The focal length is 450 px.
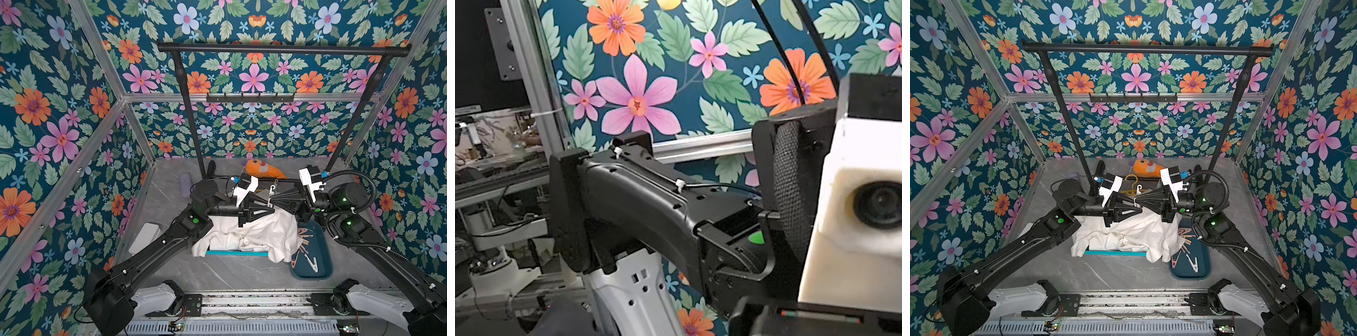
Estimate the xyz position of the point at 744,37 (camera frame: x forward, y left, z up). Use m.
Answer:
(0.670, -0.102, 0.176)

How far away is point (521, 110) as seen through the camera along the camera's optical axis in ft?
2.931

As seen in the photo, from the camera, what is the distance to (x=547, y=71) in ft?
2.494

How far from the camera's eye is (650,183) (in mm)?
385

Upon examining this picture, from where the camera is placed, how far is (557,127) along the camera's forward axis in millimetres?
770

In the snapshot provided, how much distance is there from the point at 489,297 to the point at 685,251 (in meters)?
1.180

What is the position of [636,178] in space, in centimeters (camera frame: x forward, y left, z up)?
(39.7, 2.9, -0.9)

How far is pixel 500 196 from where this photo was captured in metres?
0.895

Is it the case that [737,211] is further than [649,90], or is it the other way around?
[649,90]

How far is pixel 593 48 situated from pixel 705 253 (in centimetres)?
49.6

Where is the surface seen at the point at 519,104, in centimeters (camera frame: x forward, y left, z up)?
(89.1, 25.6, 9.9)

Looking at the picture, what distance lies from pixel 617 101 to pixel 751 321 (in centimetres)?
59.4

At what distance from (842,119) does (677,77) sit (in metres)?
0.581

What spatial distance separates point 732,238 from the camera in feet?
0.991

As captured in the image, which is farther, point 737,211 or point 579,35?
point 579,35

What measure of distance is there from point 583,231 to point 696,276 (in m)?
0.183

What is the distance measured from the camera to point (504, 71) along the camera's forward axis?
2.886 ft

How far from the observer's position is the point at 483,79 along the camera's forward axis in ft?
2.858

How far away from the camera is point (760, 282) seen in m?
0.267

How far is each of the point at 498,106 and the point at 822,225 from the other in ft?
2.697
